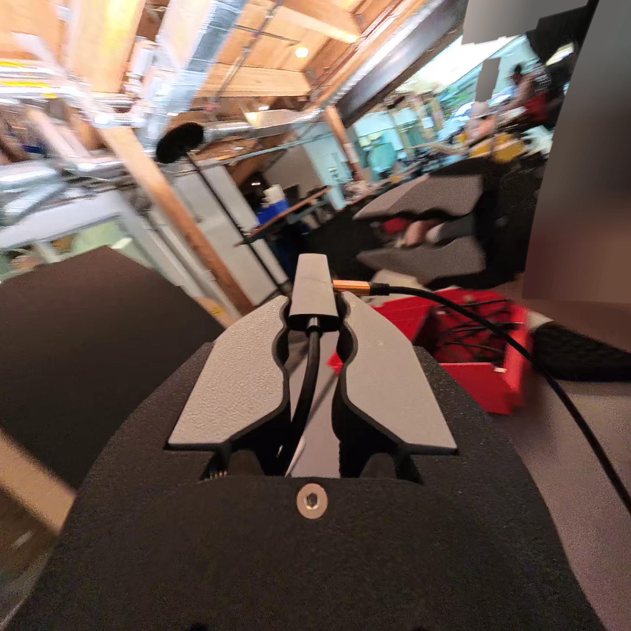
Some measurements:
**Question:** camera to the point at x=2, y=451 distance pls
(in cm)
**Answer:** 29.5 centimetres

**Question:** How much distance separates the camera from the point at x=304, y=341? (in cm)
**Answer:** 279.6 centimetres

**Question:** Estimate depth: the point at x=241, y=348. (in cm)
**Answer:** 9.1 centimetres

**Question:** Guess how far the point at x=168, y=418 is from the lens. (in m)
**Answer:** 0.068 metres

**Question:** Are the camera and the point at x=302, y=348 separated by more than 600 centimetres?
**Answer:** No

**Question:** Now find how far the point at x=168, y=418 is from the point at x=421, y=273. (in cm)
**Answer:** 17.7 centimetres

